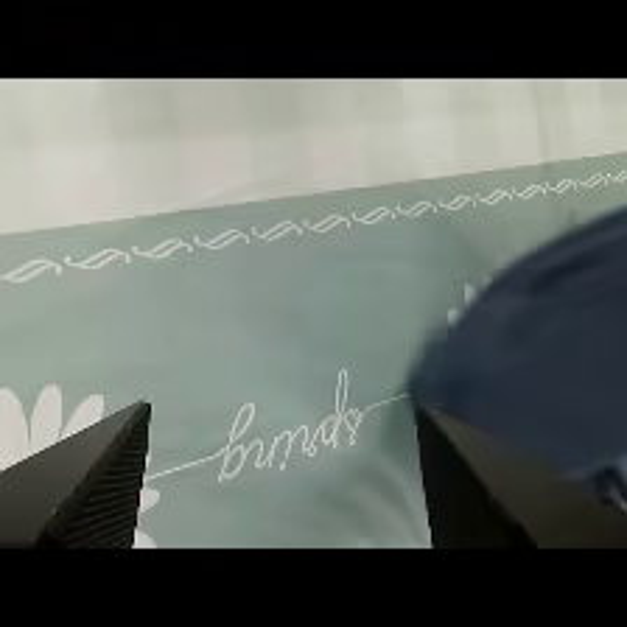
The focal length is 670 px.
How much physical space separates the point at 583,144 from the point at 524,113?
0.206ft

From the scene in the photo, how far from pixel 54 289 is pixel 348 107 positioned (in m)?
0.212

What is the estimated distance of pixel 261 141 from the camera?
1.282ft

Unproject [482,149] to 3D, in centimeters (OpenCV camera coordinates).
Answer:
(13.3, -12.2, 47.0)

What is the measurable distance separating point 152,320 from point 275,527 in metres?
0.135

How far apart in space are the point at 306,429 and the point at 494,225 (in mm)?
203

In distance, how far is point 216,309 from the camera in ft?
1.218

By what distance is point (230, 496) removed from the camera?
0.366 m

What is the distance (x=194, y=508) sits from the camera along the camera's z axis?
0.356m

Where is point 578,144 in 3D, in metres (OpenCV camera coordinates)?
(0.219, -0.138, 0.515)

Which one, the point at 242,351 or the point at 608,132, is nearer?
the point at 242,351

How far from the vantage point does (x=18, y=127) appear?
0.329m

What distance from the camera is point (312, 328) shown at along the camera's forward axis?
1.306 feet

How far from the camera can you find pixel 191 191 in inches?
14.53

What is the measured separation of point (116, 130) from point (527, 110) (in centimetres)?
30.5

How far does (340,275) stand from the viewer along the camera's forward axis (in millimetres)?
410

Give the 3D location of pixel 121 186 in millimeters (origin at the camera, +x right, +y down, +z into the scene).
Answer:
(-89, -72, 351)

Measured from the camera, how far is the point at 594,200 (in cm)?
52.0

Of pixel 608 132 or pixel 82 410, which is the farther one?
pixel 608 132

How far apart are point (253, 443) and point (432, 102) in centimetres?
25.7
